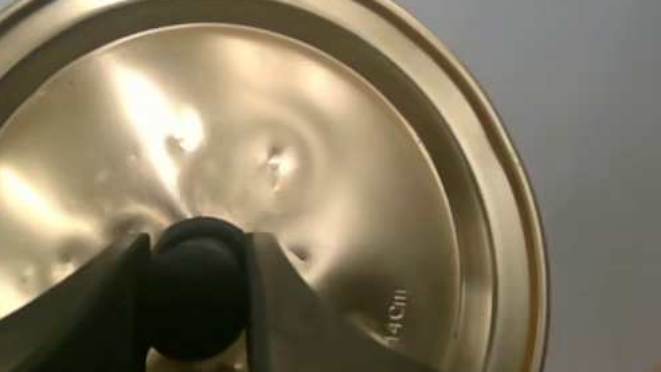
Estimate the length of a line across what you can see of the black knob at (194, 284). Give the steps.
Physical size ≈ 3.2 cm
Endpoints: (194, 218), (194, 360)
Size in the image = 360 - 218 = 142 px
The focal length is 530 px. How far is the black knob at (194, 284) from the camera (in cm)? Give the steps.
Depth = focal length · physical size / size in the image = 530 · 3.2 / 142 = 11.9 cm
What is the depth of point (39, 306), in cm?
8.4
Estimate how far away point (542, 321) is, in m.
0.131
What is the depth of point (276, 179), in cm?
13.7
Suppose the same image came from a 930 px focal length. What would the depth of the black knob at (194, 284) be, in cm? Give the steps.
Depth = focal length · physical size / size in the image = 930 · 3.2 / 142 = 21.0 cm
